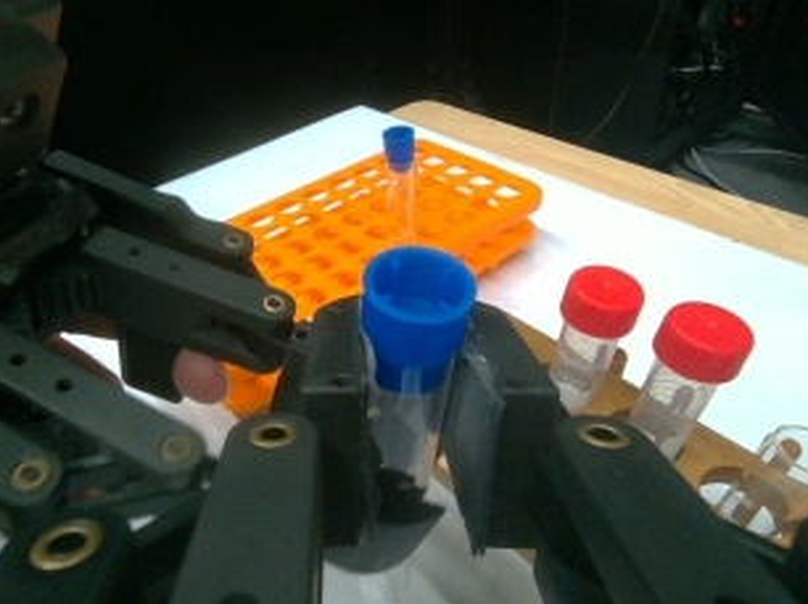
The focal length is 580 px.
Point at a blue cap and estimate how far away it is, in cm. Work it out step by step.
Position in the image: (421, 283)
Edge pixels: (418, 246), (418, 389)
Apparent span = 389 - 246 = 143 px
True span: about 1.9 cm
Distance = focal length * true span / apparent span = 580 * 1.9 / 143 = 7.7 cm
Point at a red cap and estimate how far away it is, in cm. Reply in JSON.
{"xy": [603, 296], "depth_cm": 15.6}
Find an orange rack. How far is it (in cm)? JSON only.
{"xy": [318, 230], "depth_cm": 35.7}
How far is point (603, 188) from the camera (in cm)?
48.7
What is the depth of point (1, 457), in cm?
9.1
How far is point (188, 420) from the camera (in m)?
0.310
